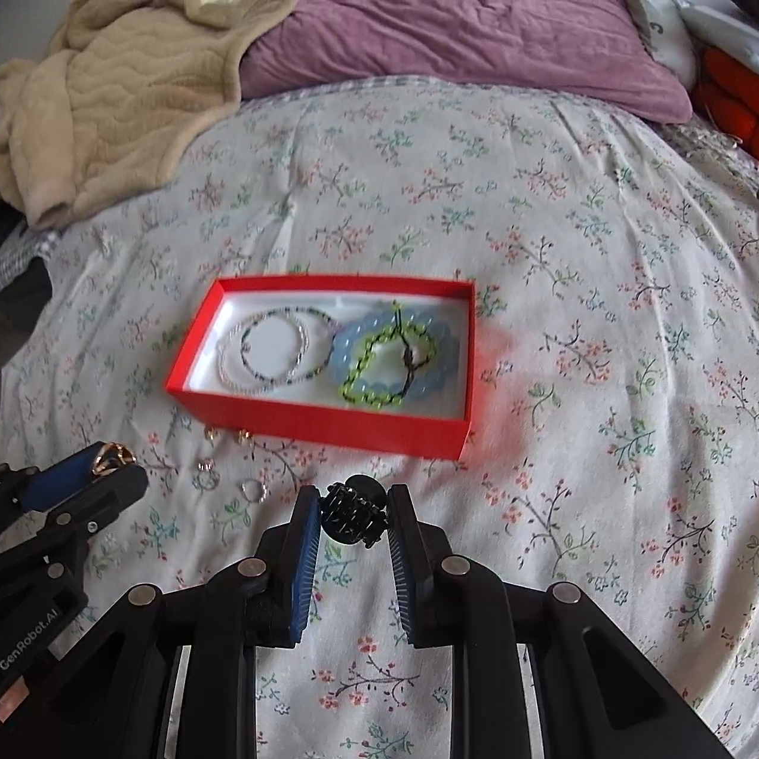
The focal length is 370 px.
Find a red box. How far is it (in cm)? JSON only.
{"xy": [319, 427], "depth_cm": 20.9}
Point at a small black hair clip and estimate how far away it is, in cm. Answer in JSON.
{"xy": [353, 515], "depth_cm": 12.0}
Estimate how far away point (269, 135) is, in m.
0.363
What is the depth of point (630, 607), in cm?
14.9
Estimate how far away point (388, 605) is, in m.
0.190
